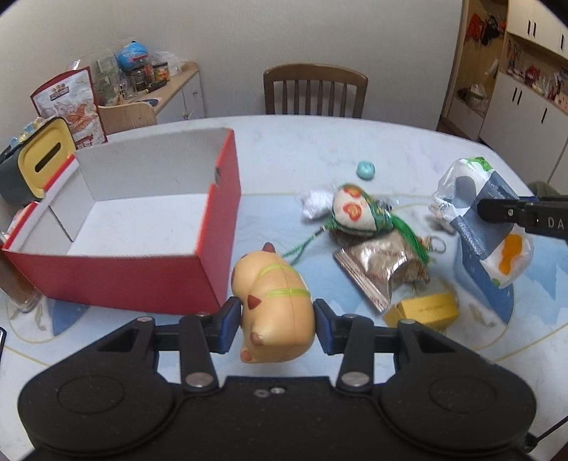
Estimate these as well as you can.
Is it the surface at column 349, row 204 or the orange toy at column 274, row 304 that's farther from the camera? Answer: The surface at column 349, row 204 is the farther one.
What distance is the red box at column 134, row 226 from the camera at (cm)? Answer: Estimated at 35.2 centimeters.
depth from camera for the surface at column 476, row 160
Measure in cm. Answer: I'd estimate 18.0 centimeters.
So which is further, the surface at column 202, row 356 or the surface at column 153, row 171? Answer: The farther one is the surface at column 153, row 171.
From the camera's point of view, which is nearer: the surface at column 232, row 244 or the surface at column 136, row 185? Answer: That's the surface at column 232, row 244.
Estimate how far from the lens the surface at column 116, row 89 is. Measure in cm. Answer: Estimated at 67.1 centimeters.
Quick check: how far is the red box at column 134, row 226 from the orange toy at column 274, row 304 (cm)? Answer: I get 30.9 centimeters.
